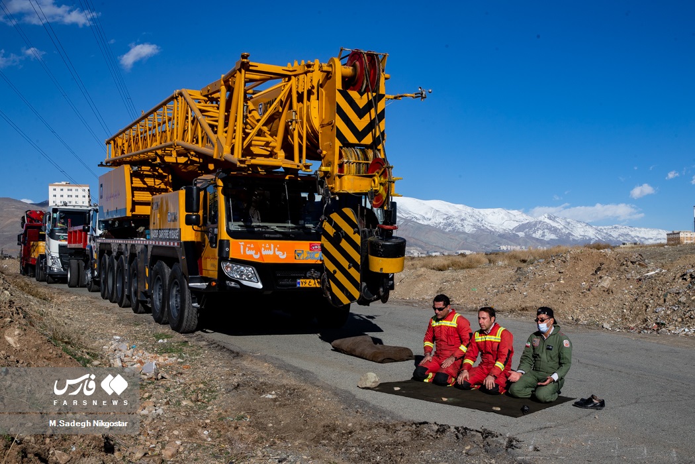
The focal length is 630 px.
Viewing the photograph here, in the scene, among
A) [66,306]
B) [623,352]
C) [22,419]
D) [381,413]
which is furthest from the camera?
[66,306]

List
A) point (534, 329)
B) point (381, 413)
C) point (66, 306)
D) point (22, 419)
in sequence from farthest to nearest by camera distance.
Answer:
1. point (66, 306)
2. point (534, 329)
3. point (381, 413)
4. point (22, 419)

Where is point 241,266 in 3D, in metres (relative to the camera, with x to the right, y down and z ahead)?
(-1.68, 0.54, 9.96)

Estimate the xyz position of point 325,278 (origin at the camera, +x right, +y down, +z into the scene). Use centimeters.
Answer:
(-34, 74, 994)

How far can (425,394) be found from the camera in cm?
712

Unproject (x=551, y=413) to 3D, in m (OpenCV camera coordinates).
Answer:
(2.05, 1.83, 6.30)

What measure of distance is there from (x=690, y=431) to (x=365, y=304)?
5.02 metres

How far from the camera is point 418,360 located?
915cm

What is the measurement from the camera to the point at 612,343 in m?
11.2

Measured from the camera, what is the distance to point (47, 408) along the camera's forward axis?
17.3 ft

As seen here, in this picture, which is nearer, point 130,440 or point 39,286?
point 130,440

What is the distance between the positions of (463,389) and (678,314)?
8.62 meters

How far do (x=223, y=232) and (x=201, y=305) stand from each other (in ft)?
5.87

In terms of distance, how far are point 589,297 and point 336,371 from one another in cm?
1019

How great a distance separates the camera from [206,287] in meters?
10.5

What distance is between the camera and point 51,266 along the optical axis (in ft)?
88.3

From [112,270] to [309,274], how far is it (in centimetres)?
943

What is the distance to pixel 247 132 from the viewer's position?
11141mm

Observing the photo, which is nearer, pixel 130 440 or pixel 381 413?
pixel 130 440

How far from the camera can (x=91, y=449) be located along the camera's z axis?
4.78m

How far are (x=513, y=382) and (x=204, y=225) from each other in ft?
19.5

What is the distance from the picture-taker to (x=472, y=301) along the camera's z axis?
19.2 metres

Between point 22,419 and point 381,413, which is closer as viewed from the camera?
point 22,419
